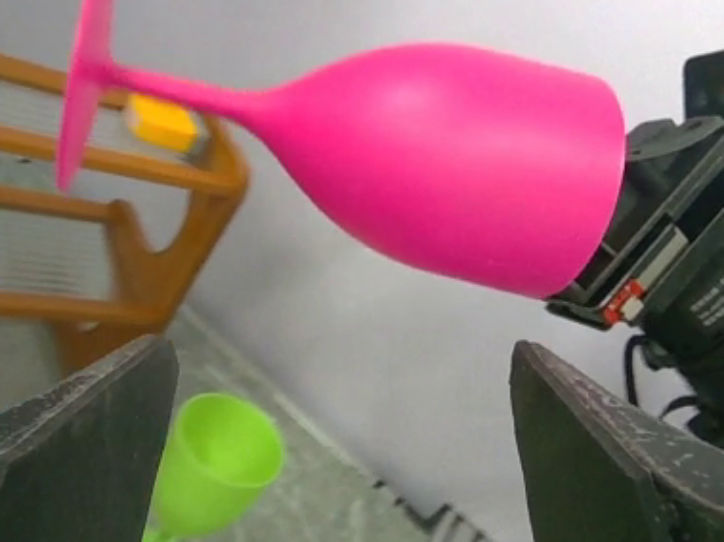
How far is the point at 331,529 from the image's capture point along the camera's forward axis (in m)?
0.749

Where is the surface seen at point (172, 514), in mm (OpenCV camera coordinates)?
(-133, 172, 528)

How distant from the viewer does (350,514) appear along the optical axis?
0.779 m

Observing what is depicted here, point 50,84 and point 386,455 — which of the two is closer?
point 50,84

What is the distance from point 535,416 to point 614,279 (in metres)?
0.183

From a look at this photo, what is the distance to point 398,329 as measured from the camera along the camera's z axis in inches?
33.01

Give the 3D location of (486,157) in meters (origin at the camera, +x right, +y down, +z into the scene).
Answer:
(0.038, -0.035, 0.228)

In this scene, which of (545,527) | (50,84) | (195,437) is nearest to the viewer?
(545,527)

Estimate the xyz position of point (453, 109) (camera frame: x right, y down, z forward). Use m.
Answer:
(0.028, -0.049, 0.228)

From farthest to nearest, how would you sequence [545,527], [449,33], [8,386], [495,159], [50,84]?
[449,33], [8,386], [50,84], [495,159], [545,527]

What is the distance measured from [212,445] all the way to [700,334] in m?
0.377

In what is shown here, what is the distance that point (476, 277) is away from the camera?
26.0 centimetres

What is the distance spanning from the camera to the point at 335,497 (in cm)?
78.9

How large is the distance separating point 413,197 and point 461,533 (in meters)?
0.691

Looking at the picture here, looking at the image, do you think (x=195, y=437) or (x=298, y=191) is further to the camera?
(x=298, y=191)

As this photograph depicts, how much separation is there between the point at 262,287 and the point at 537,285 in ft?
2.182

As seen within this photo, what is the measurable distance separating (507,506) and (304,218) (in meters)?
0.397

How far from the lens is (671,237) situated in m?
0.298

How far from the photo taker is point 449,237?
0.789 ft

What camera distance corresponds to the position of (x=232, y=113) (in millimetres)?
237

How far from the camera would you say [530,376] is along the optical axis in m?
0.136

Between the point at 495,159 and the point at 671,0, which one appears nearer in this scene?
the point at 495,159

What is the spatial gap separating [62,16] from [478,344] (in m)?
0.616
